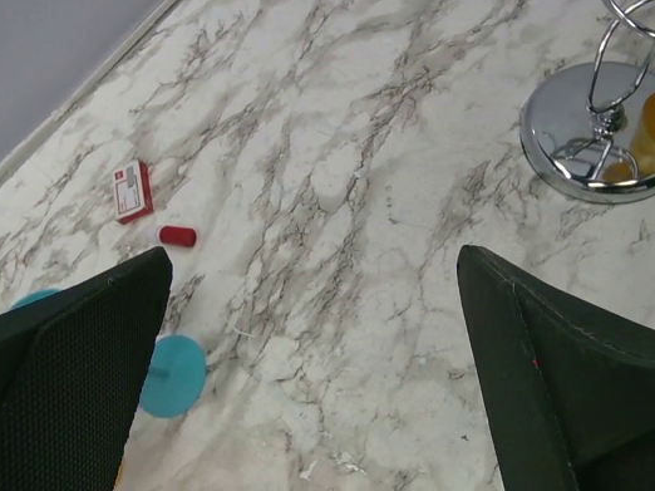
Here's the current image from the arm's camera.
Let me know the depth of the small red cap at (171, 234). In inches, please. A rough figure will do.
~20 inches
left shift needed to align gripper with the small red cap at (171, 234)?
Yes
